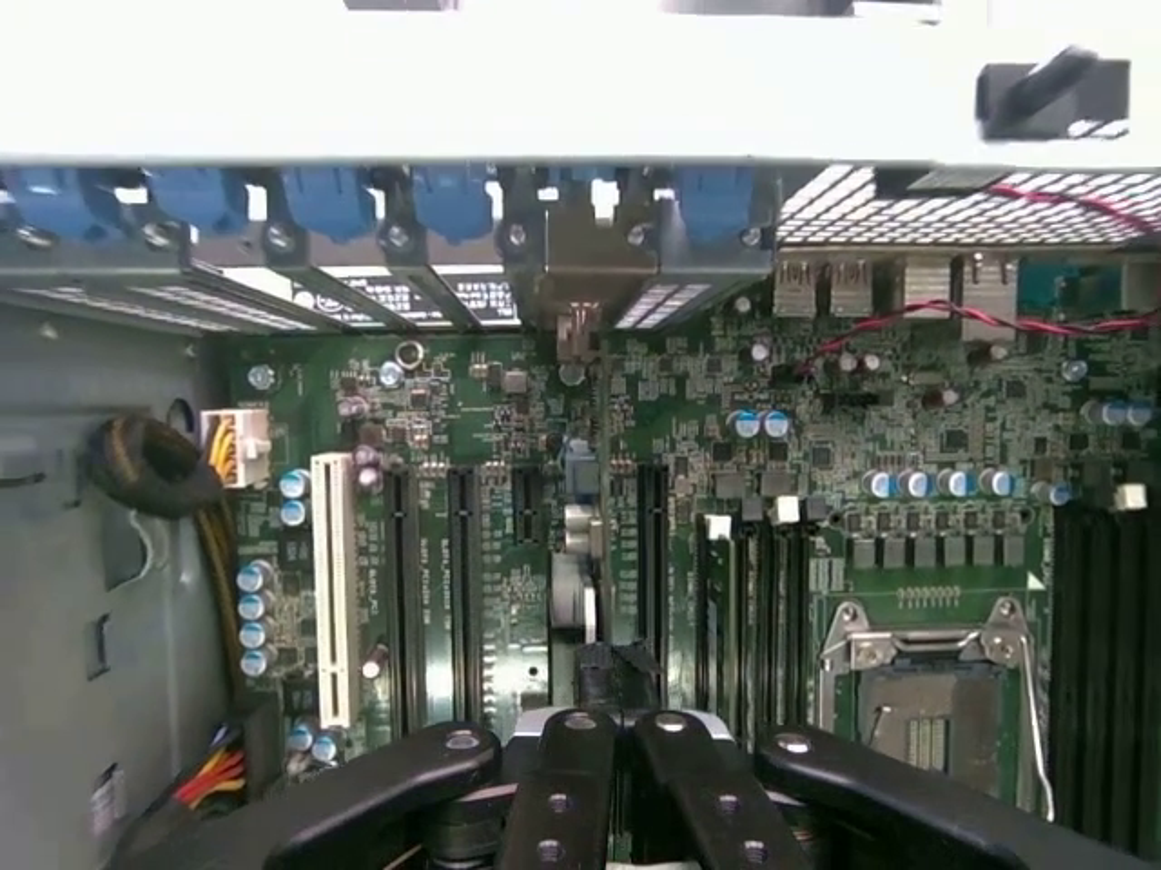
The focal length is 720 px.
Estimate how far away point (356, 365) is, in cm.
23.1
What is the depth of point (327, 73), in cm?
8.1
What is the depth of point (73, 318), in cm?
16.4
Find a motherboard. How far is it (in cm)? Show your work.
Position in the image: (817, 530)
Edges: (238, 517), (1055, 553)
Span in pixels = sqrt((1055 - 238)^2 + (553 - 517)^2) = 818 px
Real span ≈ 27.5 cm
Distance from the camera = focal length * real span / span in pixels = 720 * 27.5 / 818 = 24.2 cm
